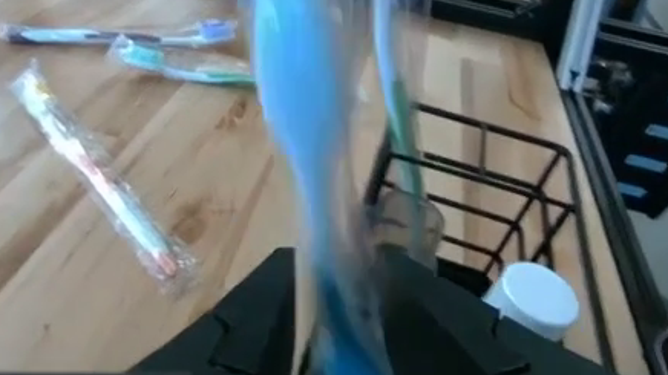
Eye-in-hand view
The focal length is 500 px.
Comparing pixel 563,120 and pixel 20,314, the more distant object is pixel 563,120.
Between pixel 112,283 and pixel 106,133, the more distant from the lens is pixel 106,133.
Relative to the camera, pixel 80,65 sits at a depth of 37.9 centimetres.
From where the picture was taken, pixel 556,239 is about 33.7 centimetres away.
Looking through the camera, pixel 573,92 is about 50.6 centimetres away.
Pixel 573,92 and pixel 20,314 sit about 50.0 centimetres from each other.
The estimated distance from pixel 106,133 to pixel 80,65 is 9.5 centimetres.
